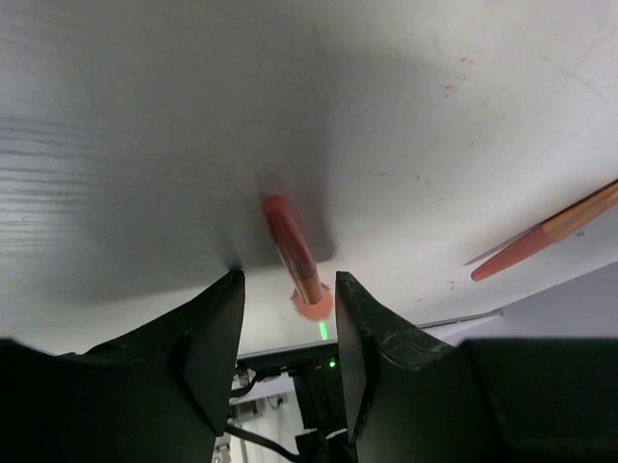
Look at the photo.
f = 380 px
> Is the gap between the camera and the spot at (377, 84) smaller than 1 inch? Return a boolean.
false
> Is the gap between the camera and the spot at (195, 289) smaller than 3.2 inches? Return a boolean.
false
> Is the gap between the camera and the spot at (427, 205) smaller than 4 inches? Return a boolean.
false
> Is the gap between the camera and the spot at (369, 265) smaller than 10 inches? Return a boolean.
true
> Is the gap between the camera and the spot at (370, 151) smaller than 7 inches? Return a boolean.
true
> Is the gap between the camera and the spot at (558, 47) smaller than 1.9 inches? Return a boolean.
false
